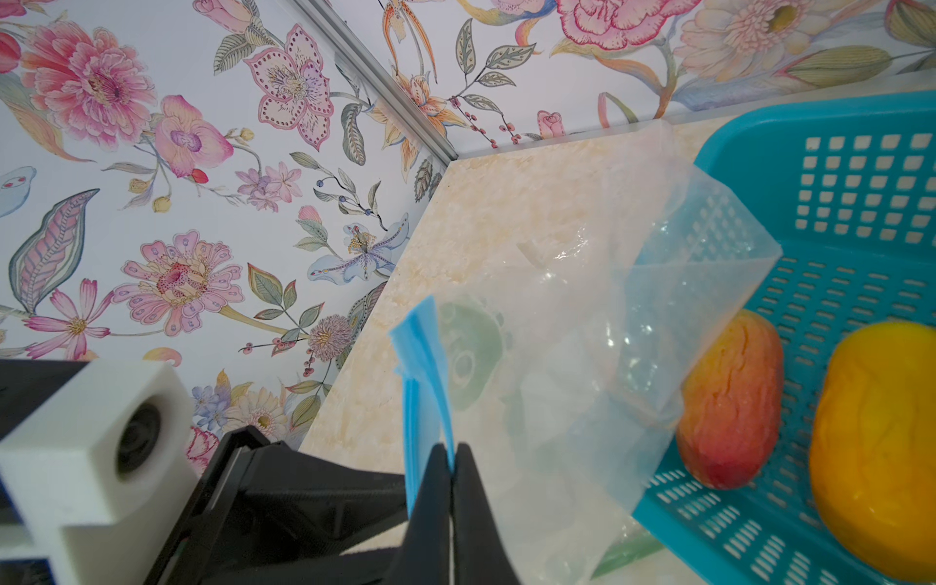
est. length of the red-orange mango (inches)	4.4
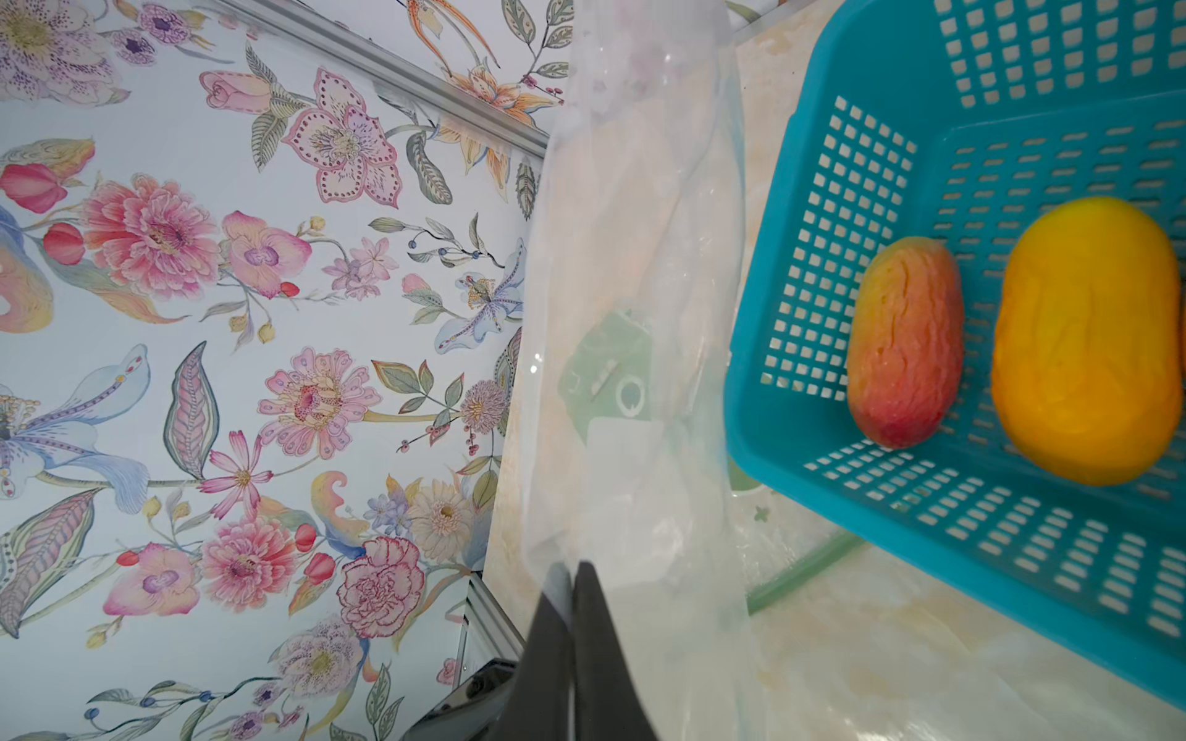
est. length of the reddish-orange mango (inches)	4.5
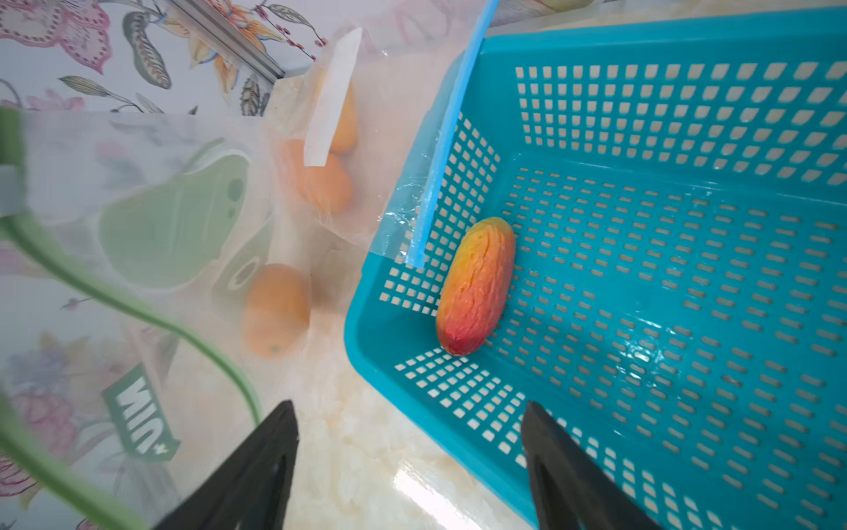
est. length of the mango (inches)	4.6
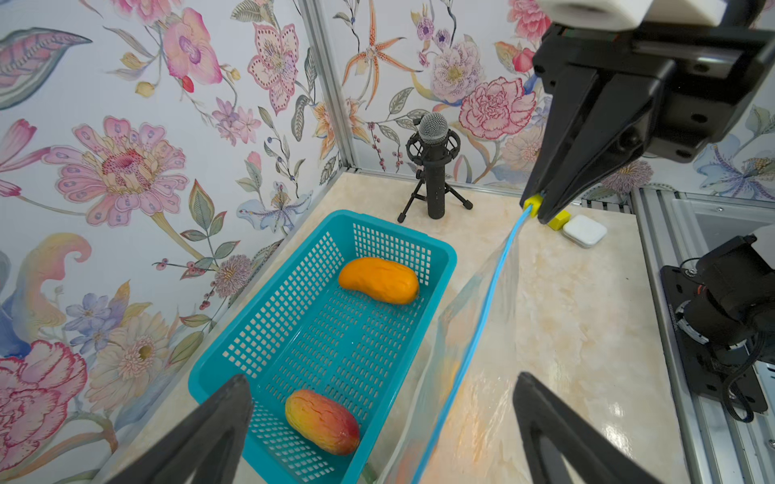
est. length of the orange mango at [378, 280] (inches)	5.8
